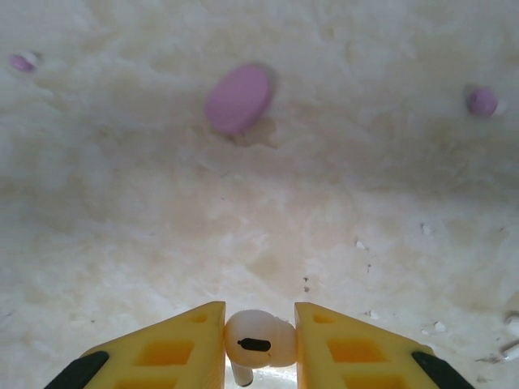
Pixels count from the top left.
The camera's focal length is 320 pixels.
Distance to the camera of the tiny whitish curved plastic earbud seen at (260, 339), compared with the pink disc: closer.
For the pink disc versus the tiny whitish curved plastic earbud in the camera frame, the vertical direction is up.
